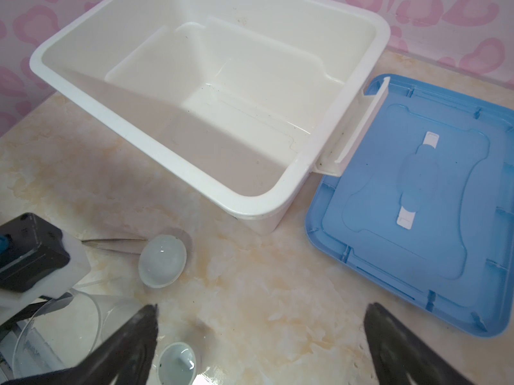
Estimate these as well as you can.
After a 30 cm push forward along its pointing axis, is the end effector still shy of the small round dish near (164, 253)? no
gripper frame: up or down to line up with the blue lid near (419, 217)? down
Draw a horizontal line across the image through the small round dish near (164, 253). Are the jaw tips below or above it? below
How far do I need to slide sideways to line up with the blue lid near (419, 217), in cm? right 22.3 cm
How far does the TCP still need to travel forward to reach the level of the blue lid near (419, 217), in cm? about 18.9 cm
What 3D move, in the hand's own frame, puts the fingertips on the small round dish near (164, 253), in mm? left 132 mm, down 121 mm, forward 176 mm
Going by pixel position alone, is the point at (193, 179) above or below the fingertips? above
